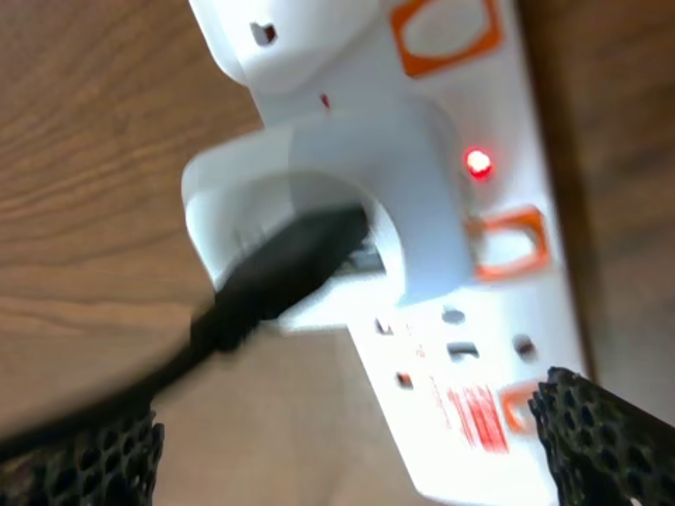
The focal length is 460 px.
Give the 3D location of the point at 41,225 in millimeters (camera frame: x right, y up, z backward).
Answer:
(-156, 14, -236)

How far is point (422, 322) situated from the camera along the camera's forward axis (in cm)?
13.7

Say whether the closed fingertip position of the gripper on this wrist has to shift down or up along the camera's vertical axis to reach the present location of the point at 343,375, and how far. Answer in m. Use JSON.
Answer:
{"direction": "down", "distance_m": 0.019}

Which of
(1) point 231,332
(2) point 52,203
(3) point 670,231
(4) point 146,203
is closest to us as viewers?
(1) point 231,332

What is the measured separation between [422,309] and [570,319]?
0.041m

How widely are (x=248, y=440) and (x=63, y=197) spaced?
16.1 centimetres

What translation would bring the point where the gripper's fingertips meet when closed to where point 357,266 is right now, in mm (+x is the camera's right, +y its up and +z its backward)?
(6, 32, -1)

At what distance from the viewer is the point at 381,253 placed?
91 millimetres

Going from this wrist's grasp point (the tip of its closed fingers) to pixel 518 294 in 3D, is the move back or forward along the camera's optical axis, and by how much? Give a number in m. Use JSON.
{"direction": "forward", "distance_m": 0.028}

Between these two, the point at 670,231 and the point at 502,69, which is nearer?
the point at 502,69

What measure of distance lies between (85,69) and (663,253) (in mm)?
206

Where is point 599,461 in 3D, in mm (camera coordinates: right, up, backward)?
(39, -31, -68)

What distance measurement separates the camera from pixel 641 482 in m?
0.061

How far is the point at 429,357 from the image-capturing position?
0.143m

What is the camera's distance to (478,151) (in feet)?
0.353

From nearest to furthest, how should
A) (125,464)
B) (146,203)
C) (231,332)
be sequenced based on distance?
(231,332) → (125,464) → (146,203)

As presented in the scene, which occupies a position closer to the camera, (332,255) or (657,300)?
(332,255)

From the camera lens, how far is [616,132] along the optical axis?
11.7 cm

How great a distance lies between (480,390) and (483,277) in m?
0.040

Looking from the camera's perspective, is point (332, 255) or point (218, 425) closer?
point (332, 255)

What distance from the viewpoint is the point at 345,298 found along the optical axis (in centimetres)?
10.2

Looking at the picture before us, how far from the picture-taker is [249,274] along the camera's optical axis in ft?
0.226

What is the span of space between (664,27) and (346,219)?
8.8cm

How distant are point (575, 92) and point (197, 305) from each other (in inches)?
6.86

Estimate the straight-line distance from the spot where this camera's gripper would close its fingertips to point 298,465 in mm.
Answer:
176

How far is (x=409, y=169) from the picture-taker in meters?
0.085

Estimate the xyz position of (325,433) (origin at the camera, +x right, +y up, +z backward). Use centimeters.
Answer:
(-0.6, -8.9, -22.5)
